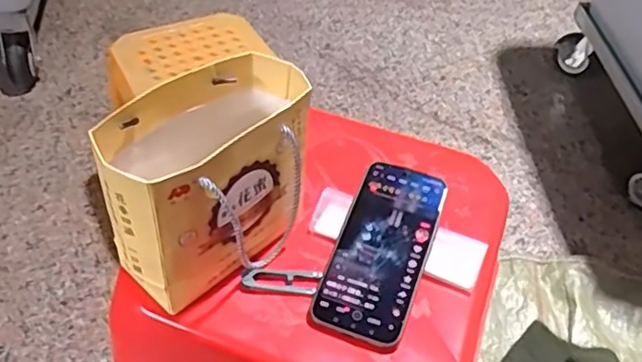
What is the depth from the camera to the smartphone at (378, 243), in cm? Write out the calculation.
Opposite edges: (408, 168), (350, 336)
Physical size across the line of sight ≈ 15.1 cm
Size in pixels = √((408 - 350)² + (336 - 168)²) = 178 px
Focal length ≈ 610 px
Depth = focal length · physical size / size in pixels = 610 · 15.1 / 178 = 51.7 cm
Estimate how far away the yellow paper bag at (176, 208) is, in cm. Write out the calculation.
Opposite edges: (113, 237), (311, 88)
Physical size across the line of sight ≈ 19.8 cm
Size in pixels = √((311 - 113)² + (237 - 88)²) = 248 px
Depth = focal length · physical size / size in pixels = 610 · 19.8 / 248 = 48.7 cm
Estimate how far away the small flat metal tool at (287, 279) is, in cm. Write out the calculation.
Opposite edges: (241, 277), (318, 282)
Physical size across the line of sight ≈ 6.5 cm
Size in pixels = √((318 - 241)² + (282 - 277)²) = 77 px
Depth = focal length · physical size / size in pixels = 610 · 6.5 / 77 = 51.5 cm
